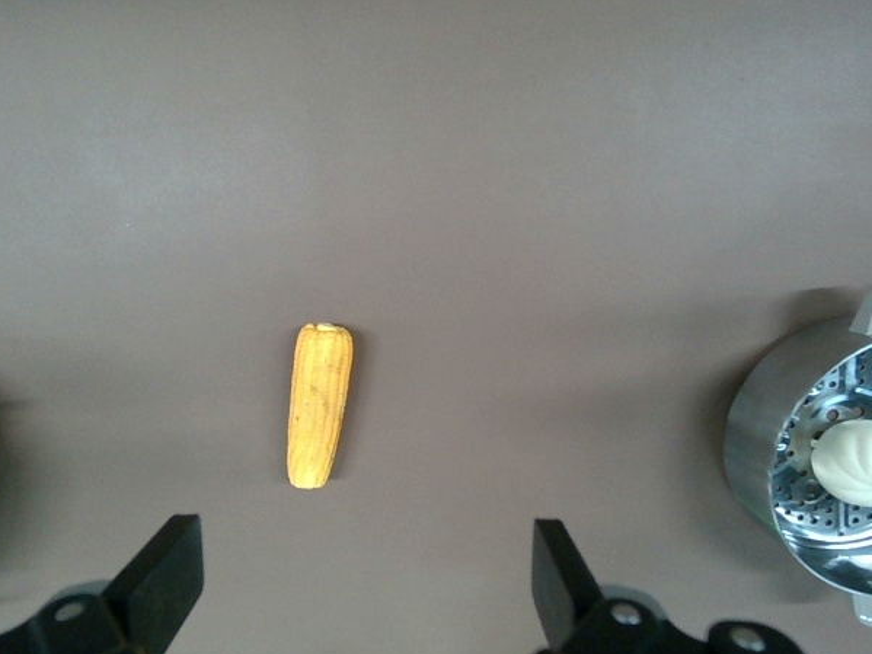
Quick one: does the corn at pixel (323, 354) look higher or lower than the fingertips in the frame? In the frame, the corn at pixel (323, 354) appears higher than the fingertips.
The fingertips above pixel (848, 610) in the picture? Yes.
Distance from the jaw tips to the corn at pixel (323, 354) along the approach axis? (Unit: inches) Close to 12.9 inches.
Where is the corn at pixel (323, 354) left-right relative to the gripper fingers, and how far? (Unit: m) Roughly 0.060 metres left.
